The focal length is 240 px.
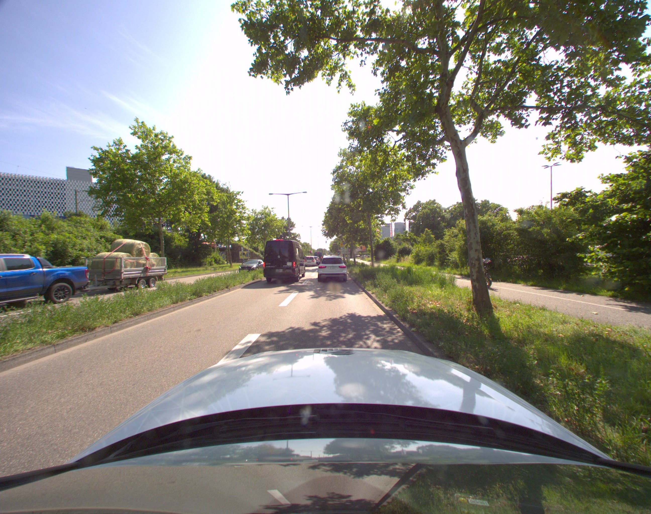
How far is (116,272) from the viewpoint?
12466 millimetres

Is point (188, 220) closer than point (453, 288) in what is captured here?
No

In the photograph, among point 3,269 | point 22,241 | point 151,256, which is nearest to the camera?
point 3,269

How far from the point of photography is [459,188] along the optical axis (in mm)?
6029

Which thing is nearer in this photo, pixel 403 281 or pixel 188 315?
pixel 188 315

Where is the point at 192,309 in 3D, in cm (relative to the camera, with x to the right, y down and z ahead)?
(-418, 161, 740)

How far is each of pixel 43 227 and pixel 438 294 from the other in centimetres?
3844

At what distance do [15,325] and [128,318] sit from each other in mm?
1994

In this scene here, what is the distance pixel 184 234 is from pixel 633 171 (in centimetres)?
5215

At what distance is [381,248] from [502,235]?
37.2m

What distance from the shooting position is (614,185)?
25.5 ft

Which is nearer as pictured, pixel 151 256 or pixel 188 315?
pixel 188 315

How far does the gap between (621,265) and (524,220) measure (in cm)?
508

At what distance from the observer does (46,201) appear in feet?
257

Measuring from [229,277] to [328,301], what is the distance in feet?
20.8

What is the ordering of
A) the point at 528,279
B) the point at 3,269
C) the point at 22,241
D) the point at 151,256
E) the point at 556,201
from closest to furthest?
the point at 3,269
the point at 556,201
the point at 528,279
the point at 151,256
the point at 22,241

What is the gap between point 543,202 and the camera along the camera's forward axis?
12556 millimetres

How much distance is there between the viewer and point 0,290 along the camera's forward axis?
24.5 ft

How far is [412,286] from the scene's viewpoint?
10.3 m

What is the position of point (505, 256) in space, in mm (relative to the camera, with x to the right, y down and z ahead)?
(10325, 76, 14289)

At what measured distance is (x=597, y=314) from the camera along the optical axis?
576 centimetres

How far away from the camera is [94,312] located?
4.83 meters

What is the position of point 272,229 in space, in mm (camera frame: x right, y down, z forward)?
(-12413, -5613, 52206)
